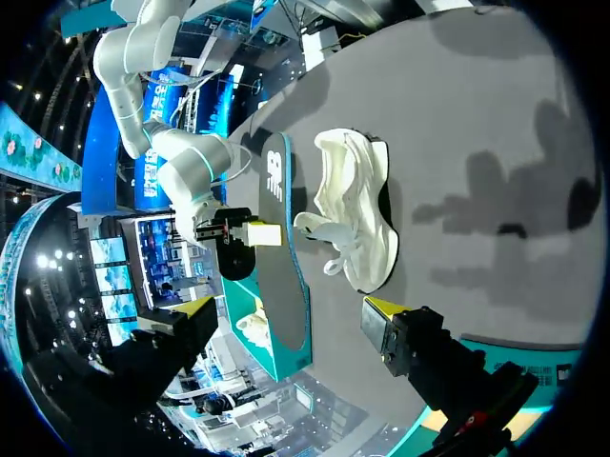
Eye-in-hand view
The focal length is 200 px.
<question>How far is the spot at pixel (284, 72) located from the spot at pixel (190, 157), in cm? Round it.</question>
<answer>Roughly 199 centimeters.</answer>
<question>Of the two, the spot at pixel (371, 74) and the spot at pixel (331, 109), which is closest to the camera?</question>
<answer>The spot at pixel (371, 74).</answer>
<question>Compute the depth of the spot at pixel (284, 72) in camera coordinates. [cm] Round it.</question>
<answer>Roughly 166 centimeters.</answer>
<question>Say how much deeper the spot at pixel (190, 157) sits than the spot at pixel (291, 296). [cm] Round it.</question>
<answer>Roughly 14 centimeters.</answer>
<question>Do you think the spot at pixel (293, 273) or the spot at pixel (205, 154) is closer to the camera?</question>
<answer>The spot at pixel (293, 273).</answer>
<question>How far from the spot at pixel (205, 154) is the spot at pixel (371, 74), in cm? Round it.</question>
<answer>Roughly 38 centimeters.</answer>
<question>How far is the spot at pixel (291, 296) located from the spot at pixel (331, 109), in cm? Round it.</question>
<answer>Roughly 41 centimeters.</answer>
